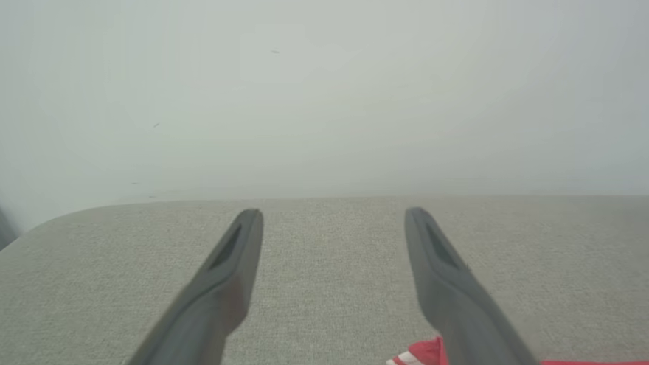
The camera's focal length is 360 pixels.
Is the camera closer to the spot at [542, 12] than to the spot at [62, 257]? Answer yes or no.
no

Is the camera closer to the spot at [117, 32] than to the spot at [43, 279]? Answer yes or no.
no

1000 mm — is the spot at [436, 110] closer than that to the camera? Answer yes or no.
yes

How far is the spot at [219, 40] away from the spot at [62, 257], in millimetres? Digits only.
373

